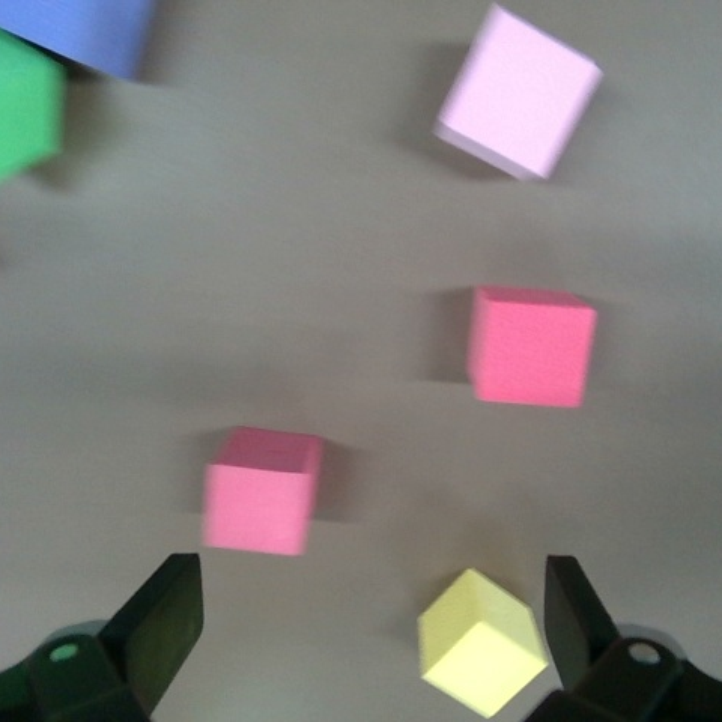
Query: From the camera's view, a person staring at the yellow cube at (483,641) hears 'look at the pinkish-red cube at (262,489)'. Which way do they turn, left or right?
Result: Left.
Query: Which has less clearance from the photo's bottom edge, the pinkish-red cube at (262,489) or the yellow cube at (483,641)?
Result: The yellow cube.
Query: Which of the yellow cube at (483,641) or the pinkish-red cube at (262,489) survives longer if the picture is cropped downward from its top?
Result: The yellow cube.
